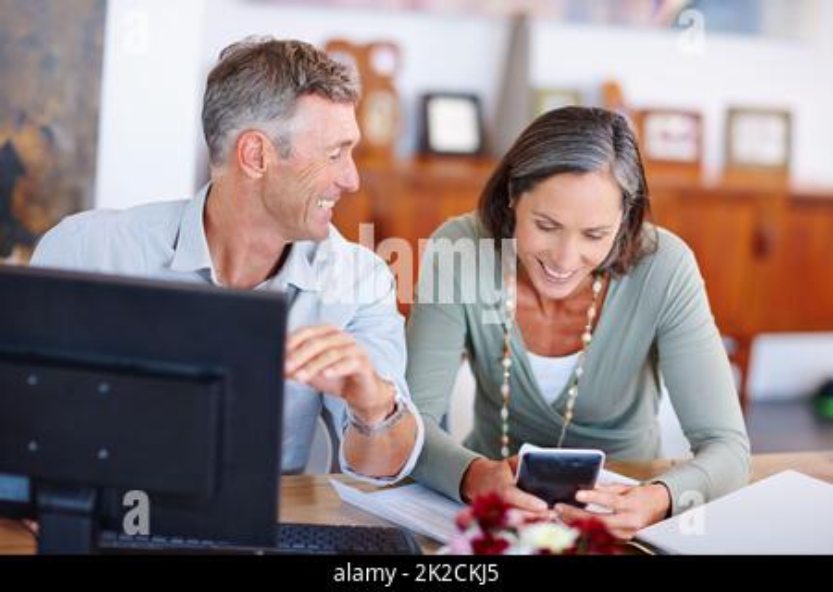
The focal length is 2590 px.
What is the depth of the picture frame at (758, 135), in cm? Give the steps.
Opposite edges: (726, 138), (791, 138)
Real span ≈ 13.5 cm
Apparent span = 791 − 726 = 65 px
Distance from the camera = focal length × real span ÷ apparent span = 2590 × 13.5 ÷ 65 = 537.9 cm
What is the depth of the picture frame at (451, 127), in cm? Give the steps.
Opposite edges: (420, 124), (482, 124)
Real span ≈ 11.7 cm
Apparent span = 482 − 420 = 62 px
Distance from the camera = focal length × real span ÷ apparent span = 2590 × 11.7 ÷ 62 = 488.8 cm
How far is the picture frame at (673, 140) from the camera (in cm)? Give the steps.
Opposite edges: (638, 132), (702, 132)
Real span ≈ 12.7 cm
Apparent span = 702 − 638 = 64 px
Distance from the camera = focal length × real span ÷ apparent span = 2590 × 12.7 ÷ 64 = 514.0 cm
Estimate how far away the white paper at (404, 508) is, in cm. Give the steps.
Opposite edges: (330, 480), (457, 531)
Real span ≈ 14.1 cm
Apparent span = √((457 − 330)² + (531 − 480)²) = 137 px
Distance from the camera = focal length × real span ÷ apparent span = 2590 × 14.1 ÷ 137 = 266.6 cm
